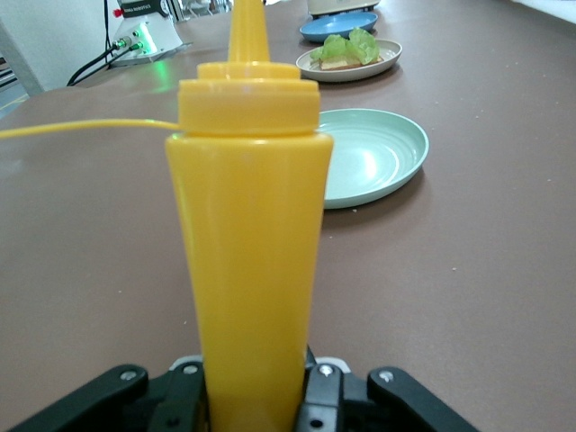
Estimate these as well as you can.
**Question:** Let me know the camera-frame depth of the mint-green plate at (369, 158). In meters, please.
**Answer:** 0.391 m.

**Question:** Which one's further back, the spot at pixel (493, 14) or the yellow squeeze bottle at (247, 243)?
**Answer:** The spot at pixel (493, 14).

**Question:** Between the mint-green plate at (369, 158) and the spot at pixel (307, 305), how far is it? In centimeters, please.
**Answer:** 32.6 cm.

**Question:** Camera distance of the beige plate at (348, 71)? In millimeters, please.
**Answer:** 583 mm.

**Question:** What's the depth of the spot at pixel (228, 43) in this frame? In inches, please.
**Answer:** 40.6 in.

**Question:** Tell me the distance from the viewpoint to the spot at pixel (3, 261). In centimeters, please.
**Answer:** 36.5 cm.

